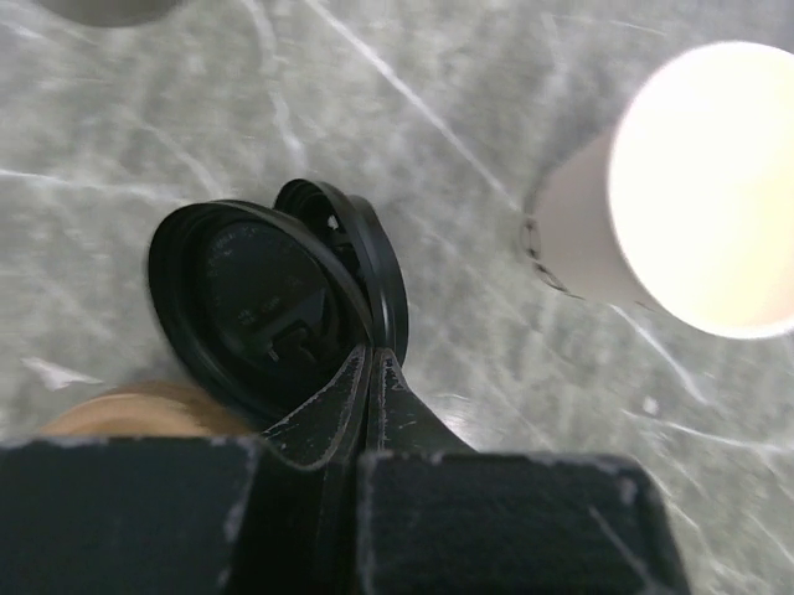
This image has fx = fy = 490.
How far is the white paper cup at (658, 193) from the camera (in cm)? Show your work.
Real size: about 6.9 cm
Edge pixels: (658, 71), (658, 309)
Size in the image = 309 - 71 = 238 px
Distance = focal length * real size / size in the image = 490 * 6.9 / 238 = 14.2 cm
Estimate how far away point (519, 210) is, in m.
0.249
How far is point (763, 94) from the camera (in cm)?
15.5
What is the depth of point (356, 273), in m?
0.173
